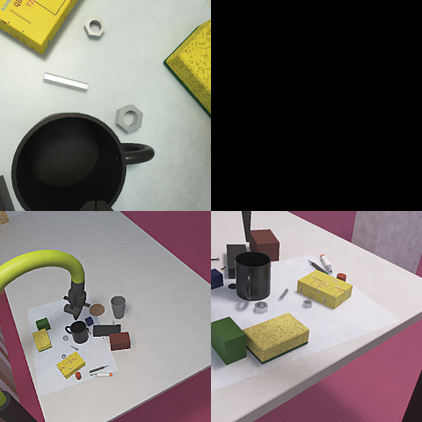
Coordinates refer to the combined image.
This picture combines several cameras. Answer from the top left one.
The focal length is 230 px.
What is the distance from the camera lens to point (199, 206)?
0.27 m

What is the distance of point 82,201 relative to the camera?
0.19m

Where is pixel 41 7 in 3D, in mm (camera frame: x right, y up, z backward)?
(-57, 87, -202)

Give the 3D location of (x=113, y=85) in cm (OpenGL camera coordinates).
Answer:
(0.9, 2.2, -25.0)

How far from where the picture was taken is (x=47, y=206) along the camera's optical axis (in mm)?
173

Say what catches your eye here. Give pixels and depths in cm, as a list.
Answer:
- mug (71,167): 23.2 cm
- nut (135,120): 24.7 cm

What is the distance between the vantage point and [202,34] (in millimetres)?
238

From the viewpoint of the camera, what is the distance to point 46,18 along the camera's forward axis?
203 mm

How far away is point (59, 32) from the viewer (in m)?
0.24

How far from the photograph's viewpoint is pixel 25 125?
22.6cm

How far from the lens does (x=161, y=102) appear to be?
10.37 inches
